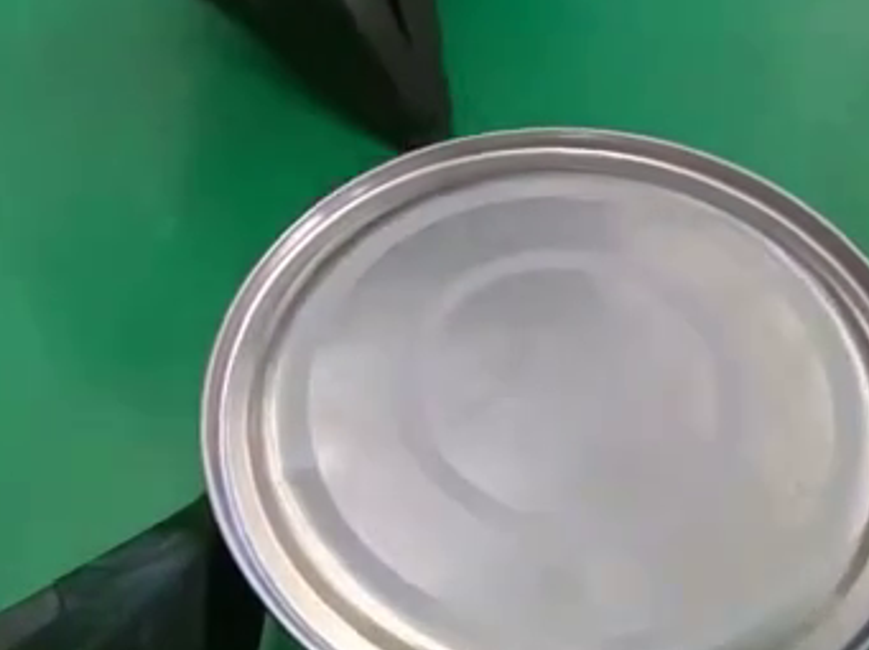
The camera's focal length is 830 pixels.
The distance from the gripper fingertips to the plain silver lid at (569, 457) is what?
Around 2.3 cm.
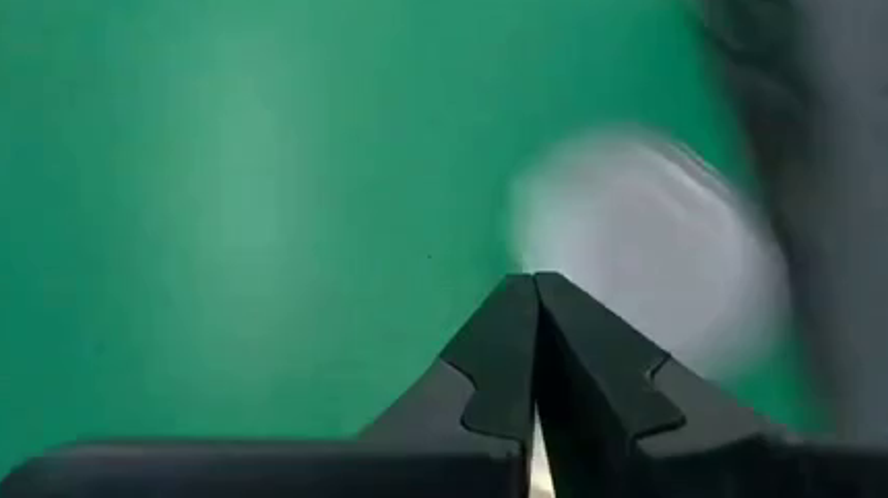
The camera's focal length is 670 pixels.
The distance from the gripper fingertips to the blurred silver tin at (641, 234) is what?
Around 18.9 cm.
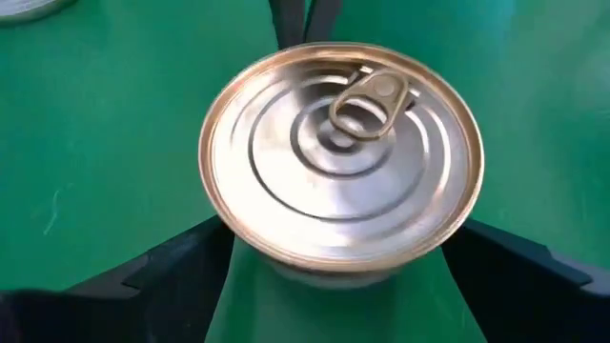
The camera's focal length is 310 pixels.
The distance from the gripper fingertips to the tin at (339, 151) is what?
Around 3.1 cm.
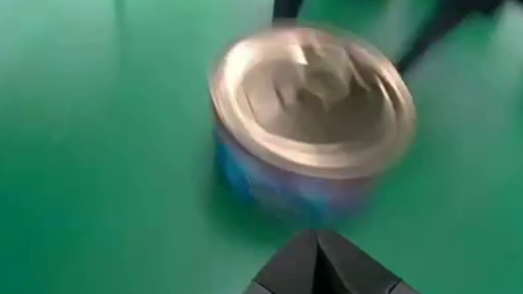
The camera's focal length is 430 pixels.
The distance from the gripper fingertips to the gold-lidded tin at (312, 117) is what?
Around 7.2 cm.
